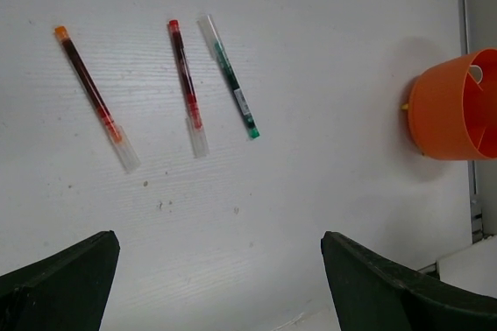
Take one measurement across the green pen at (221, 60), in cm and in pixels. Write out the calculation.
Actual span ≈ 14.4 cm
Edge pixels: (203, 16), (254, 139)
Span in the image = √((254 − 203)² + (139 − 16)²) = 133 px
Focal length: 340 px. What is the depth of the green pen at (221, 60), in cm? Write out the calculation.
Distance from the camera = focal length × actual span ÷ span in the image = 340 × 14.4 ÷ 133 = 36.8 cm
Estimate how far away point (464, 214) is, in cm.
60.5
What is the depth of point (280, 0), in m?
0.411
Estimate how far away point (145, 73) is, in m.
0.343
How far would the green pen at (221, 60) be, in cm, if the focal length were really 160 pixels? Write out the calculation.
Distance from the camera = focal length × actual span ÷ span in the image = 160 × 14.4 ÷ 133 = 17.3 cm
